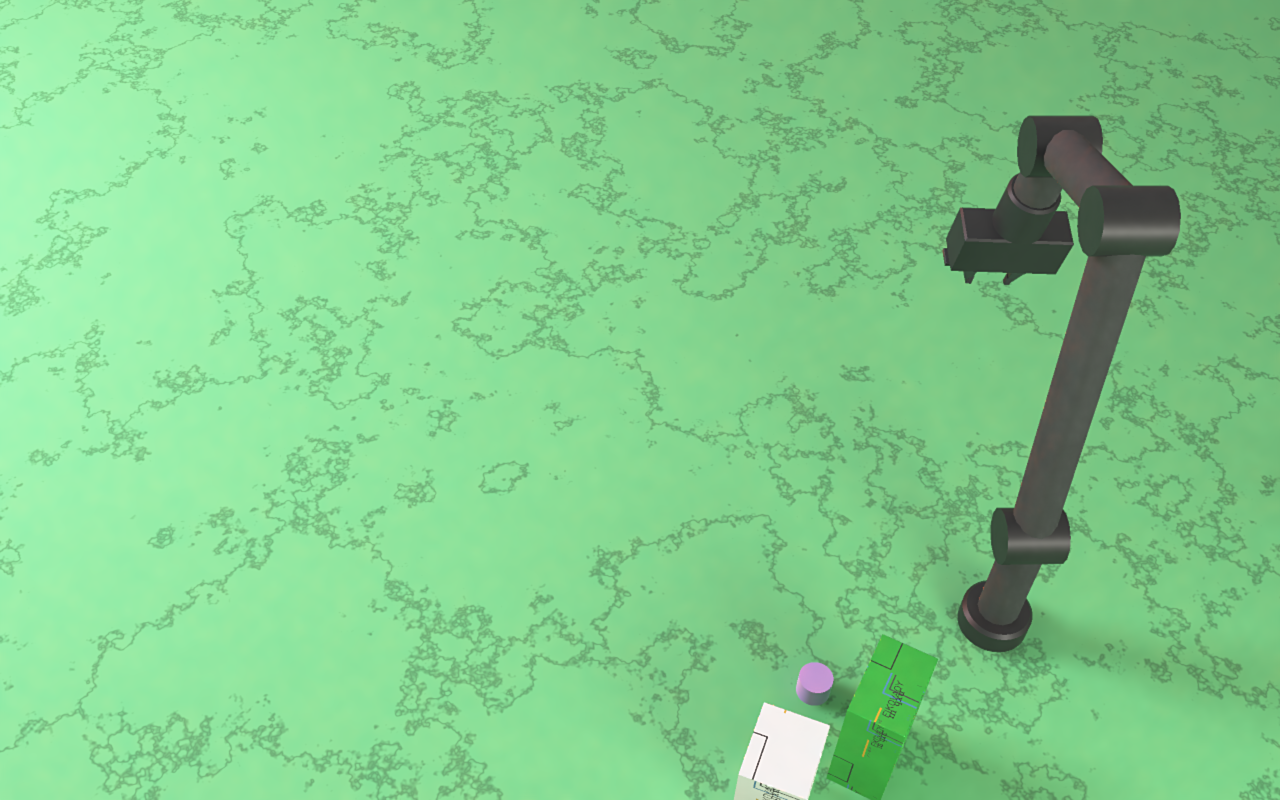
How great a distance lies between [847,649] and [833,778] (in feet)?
0.525

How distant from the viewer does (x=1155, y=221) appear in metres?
1.086

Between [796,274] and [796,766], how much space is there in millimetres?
812

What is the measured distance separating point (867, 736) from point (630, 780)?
0.257 meters

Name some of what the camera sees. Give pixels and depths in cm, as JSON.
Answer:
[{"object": "cylinder", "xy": [814, 683], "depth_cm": 141.2}]

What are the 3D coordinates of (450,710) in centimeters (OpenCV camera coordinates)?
(-20.3, 33.3, 141.1)

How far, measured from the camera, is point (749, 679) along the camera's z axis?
1.445 m

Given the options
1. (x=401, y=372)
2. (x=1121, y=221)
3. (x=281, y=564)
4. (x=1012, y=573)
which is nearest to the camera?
(x=1121, y=221)

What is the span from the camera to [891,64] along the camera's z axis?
2202mm

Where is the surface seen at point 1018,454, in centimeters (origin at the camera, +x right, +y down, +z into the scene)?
(47.8, 6.9, 166.3)

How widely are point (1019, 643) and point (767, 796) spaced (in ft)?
1.271

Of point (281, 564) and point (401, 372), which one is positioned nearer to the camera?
point (281, 564)

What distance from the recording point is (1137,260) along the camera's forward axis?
1.117 metres

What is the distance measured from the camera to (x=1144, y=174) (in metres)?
2.032

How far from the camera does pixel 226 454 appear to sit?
1629 mm

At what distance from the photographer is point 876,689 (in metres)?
1.273

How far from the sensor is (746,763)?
4.109 feet

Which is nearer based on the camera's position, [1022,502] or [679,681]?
[1022,502]
